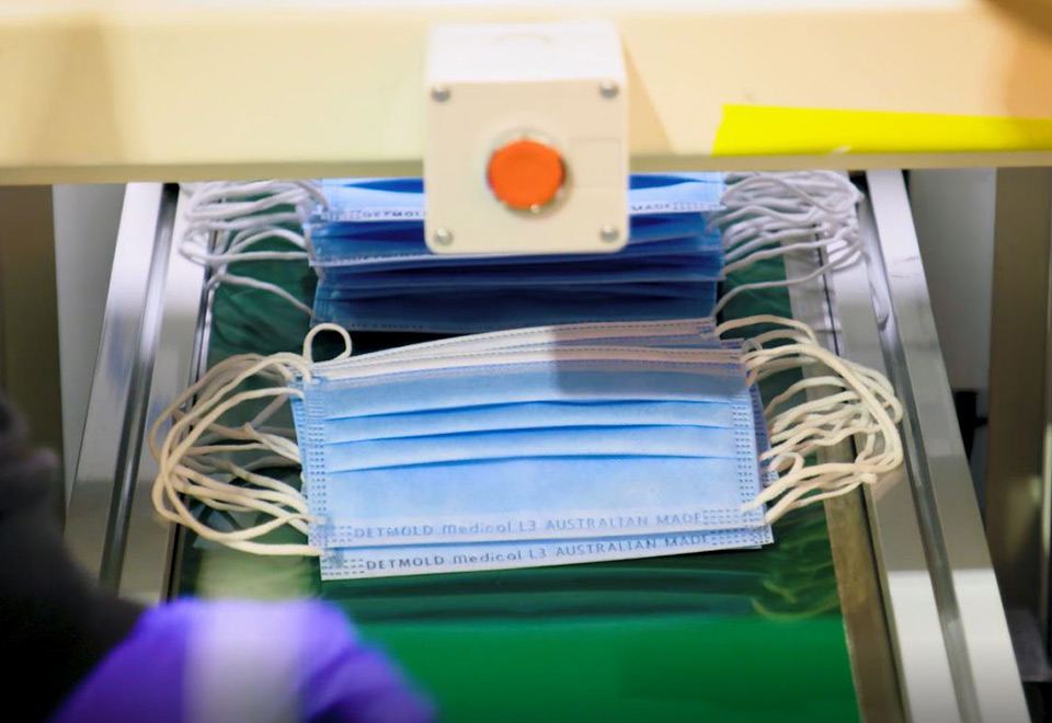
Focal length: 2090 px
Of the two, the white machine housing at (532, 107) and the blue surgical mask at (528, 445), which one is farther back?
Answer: The blue surgical mask is further away.
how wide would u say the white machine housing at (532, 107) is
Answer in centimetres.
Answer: Best guess: 6.7 centimetres.
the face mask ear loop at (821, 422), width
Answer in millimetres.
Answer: Just about 57 millimetres.
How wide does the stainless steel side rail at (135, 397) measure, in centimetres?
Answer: It measures about 3.3 centimetres.
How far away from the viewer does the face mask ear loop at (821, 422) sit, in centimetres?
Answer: Roughly 82.7 centimetres.
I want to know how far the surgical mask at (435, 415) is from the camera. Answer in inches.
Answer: Somewhere near 32.1 inches.
